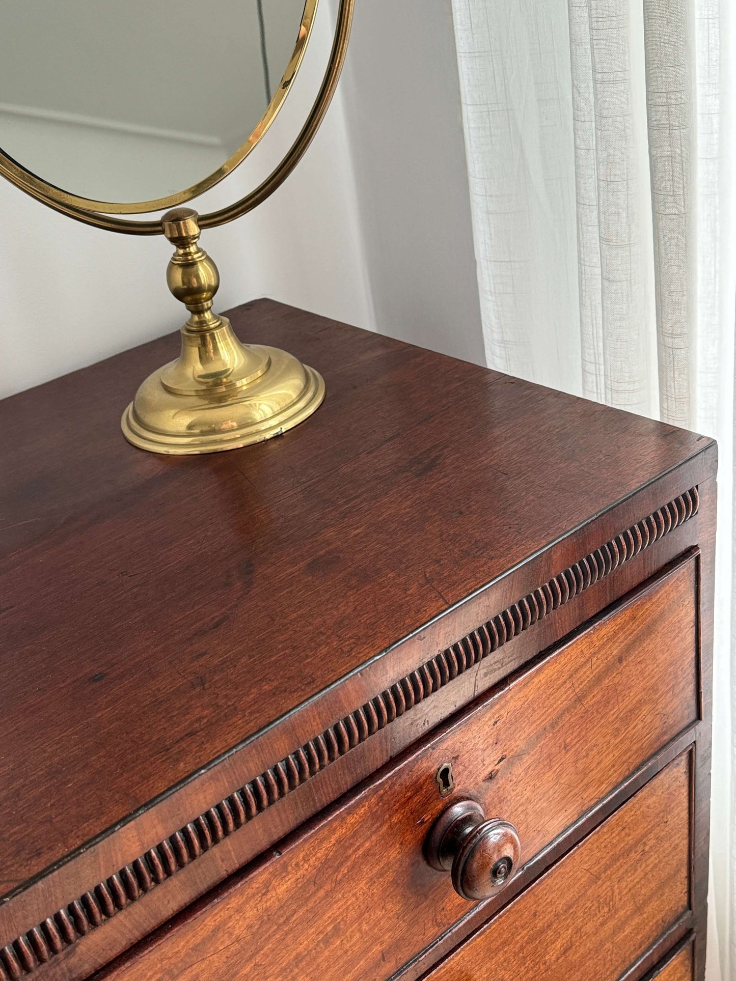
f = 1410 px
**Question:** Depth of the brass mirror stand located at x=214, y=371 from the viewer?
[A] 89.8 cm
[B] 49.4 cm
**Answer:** A

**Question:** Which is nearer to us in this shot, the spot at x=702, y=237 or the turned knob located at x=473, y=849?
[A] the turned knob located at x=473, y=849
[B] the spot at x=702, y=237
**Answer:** A

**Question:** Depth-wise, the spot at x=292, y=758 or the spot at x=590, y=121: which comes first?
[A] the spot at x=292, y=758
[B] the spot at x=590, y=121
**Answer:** A

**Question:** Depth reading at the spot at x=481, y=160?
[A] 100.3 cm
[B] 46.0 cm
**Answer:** A

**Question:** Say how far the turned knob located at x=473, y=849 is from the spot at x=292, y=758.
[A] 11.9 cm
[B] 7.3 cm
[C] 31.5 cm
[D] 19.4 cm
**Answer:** A

